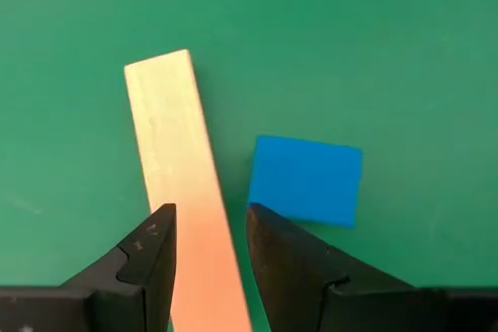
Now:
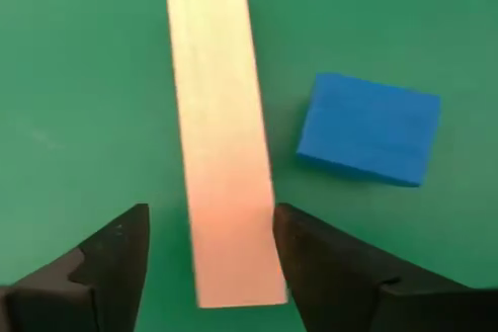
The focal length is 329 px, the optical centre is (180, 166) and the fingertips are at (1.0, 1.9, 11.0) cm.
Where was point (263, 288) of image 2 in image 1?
[232, 326]
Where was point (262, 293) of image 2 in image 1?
[232, 331]
